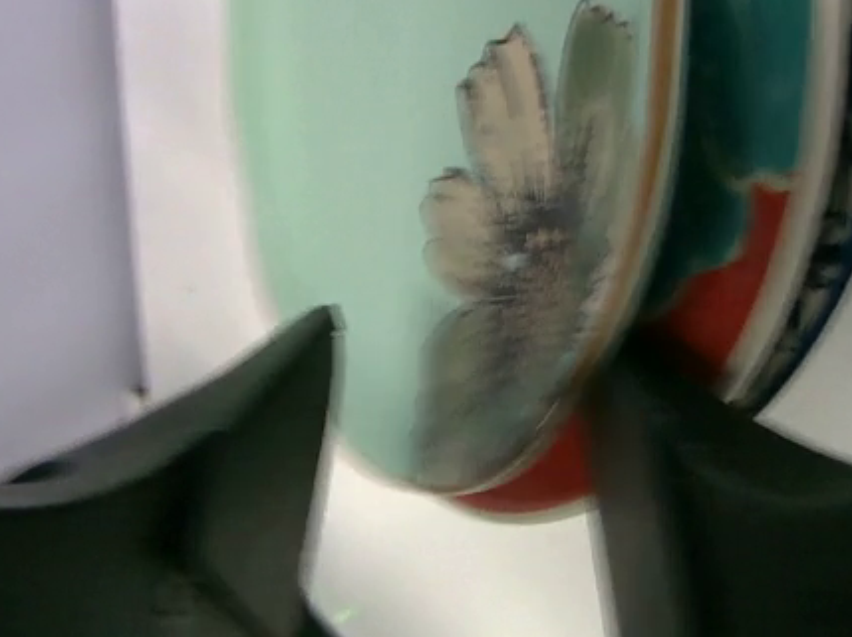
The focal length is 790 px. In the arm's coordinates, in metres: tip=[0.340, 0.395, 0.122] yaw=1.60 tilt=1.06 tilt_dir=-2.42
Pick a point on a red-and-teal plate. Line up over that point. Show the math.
Red-and-teal plate: at (729, 276)
Spot straight below the gripper: (498, 311)
Error right in the image ≈ 0.050 m
Error up in the image ≈ 0.015 m
Image right, in the arm's axes = (cos(yaw), sin(yaw)) = (cos(1.60), sin(1.60)) = (-0.029, 1.000)
Image up, in the arm's axes = (-sin(yaw), cos(yaw)) = (-1.000, -0.029)
Move = error right × image right + error up × image up = 0.050 × (-0.029, 1.000) + 0.015 × (-1.000, -0.029) = (-0.016, 0.050) m
Target = tip + move = (0.340, 0.395) + (-0.016, 0.050) = (0.324, 0.445) m
Distance to move = √((-0.016)² + 0.050²) = 0.052 m
Lined up to begin with (within 0.02 m)? 0.052 ≥ 0.02, so no
